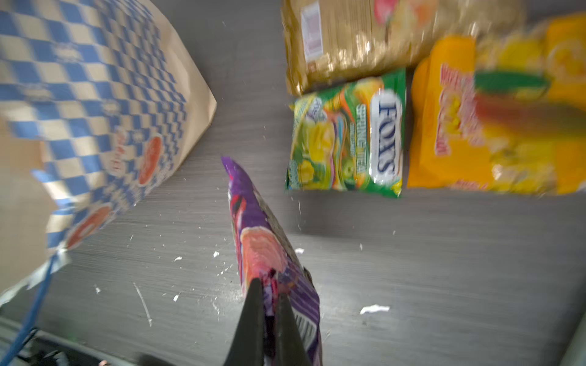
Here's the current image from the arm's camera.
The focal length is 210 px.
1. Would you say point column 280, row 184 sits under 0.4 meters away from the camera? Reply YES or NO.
YES
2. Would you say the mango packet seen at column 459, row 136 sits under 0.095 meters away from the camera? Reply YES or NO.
NO
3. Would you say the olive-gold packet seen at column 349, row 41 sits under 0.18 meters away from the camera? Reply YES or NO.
NO
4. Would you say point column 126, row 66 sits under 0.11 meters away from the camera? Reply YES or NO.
NO
